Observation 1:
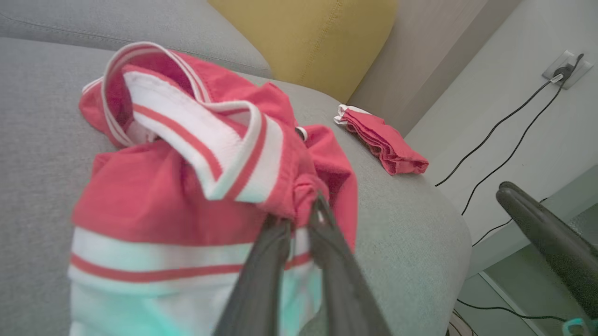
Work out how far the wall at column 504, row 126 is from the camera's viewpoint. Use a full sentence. The depth at the wall at column 504, row 126 is 78.4 cm.
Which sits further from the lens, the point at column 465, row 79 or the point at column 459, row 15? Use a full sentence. Comparing the point at column 465, row 79 and the point at column 459, row 15, the more distant object is the point at column 465, row 79.
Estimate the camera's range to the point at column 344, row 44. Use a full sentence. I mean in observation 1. In camera coordinates, the point at column 344, row 44 has a depth of 67.1 cm.
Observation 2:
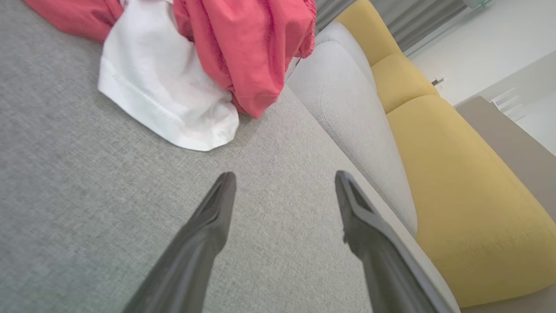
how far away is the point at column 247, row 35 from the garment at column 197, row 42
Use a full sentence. The garment at column 197, row 42 and the point at column 247, row 35 sit about 3.4 cm from each other.
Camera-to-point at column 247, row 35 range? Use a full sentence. The estimated depth of the point at column 247, row 35 from the camera is 17.3 cm.
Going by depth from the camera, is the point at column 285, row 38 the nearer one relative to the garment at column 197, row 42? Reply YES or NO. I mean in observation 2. NO
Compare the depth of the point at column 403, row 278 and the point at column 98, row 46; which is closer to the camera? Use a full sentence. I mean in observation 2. Measured from the camera, the closer of the point at column 403, row 278 and the point at column 98, row 46 is the point at column 403, row 278.
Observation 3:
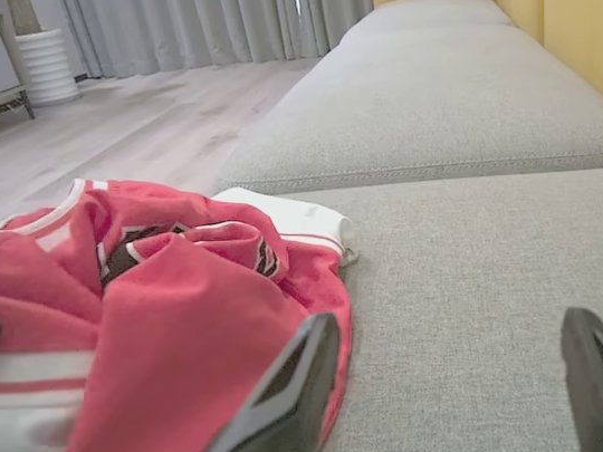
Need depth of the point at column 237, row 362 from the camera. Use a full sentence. The range from the camera to the point at column 237, row 362 is 20.6 cm.
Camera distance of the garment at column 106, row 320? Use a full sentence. The depth of the garment at column 106, row 320 is 19.3 cm.
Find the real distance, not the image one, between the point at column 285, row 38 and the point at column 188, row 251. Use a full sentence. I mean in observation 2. The point at column 188, row 251 lies at a distance from the point at column 285, row 38 of about 17.7 cm.
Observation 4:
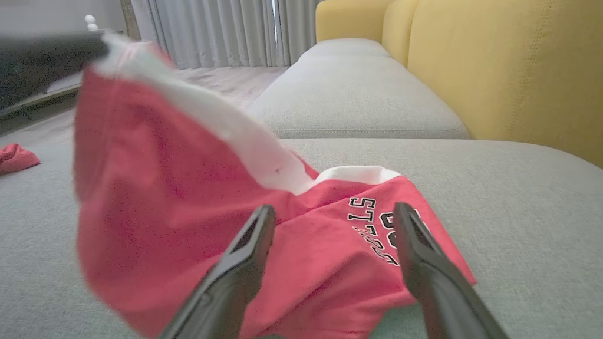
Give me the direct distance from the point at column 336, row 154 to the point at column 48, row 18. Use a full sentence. The point at column 336, row 154 and the point at column 48, row 18 are 315.2 cm apart.
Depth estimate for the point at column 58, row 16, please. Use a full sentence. From where the picture was taken, the point at column 58, row 16 is about 255.4 cm away.
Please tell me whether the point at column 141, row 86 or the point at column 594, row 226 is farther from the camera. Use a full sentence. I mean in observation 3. Of the point at column 141, row 86 and the point at column 594, row 226, the camera is farther from the point at column 141, row 86.
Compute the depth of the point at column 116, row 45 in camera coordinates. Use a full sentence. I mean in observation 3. The point at column 116, row 45 lies at roughly 406.3 cm from the camera.
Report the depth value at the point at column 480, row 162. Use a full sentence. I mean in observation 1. The estimated depth of the point at column 480, row 162 from the camera is 85.1 cm.
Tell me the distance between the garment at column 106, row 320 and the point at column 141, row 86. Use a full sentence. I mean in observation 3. The distance separating the garment at column 106, row 320 and the point at column 141, row 86 is roughly 364.1 cm.
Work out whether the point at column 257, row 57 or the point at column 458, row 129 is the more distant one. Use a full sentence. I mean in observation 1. Between the point at column 257, row 57 and the point at column 458, row 129, the more distant from the lens is the point at column 458, row 129.
